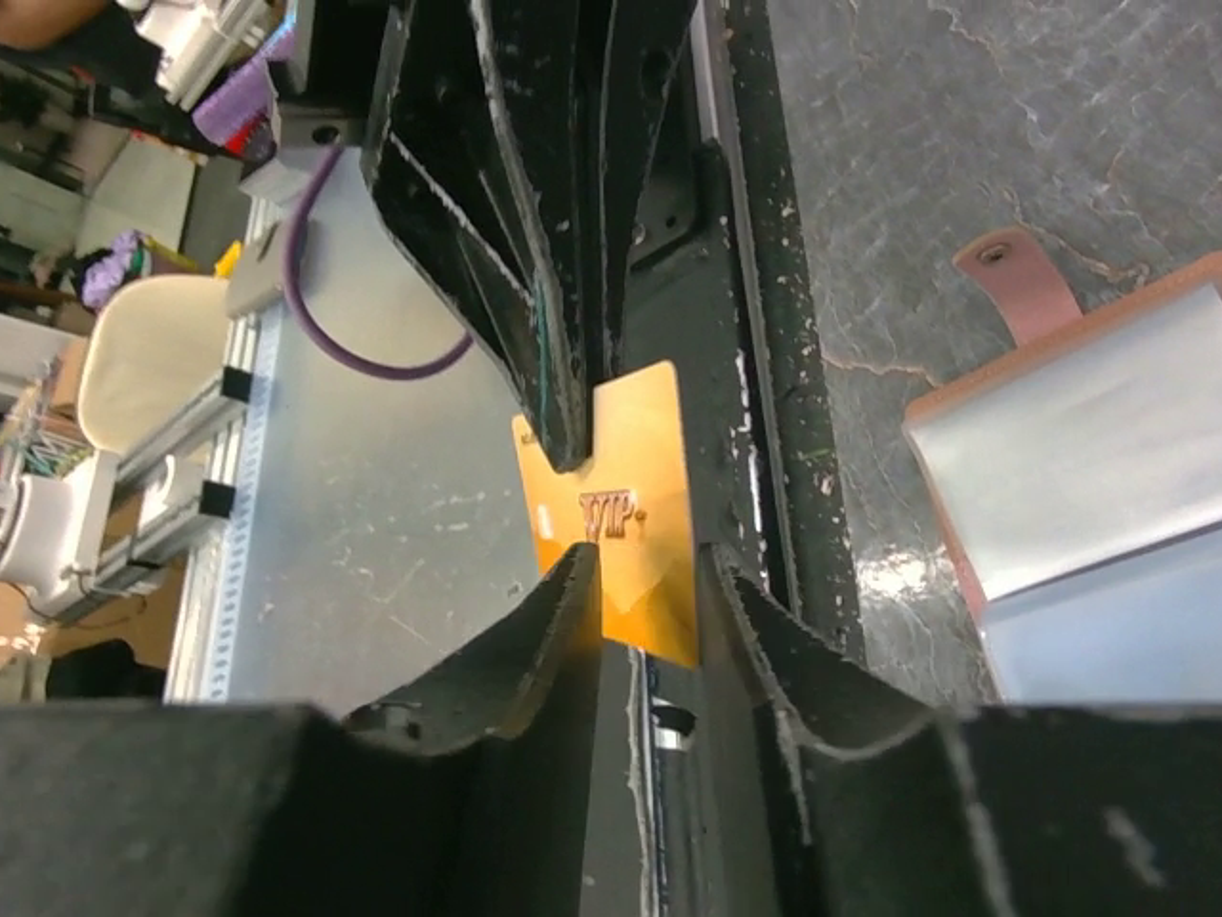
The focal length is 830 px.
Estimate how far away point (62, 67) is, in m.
1.318
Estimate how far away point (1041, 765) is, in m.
0.032
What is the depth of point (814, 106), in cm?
36.5
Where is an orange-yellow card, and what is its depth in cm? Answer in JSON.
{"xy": [611, 505], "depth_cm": 17.0}
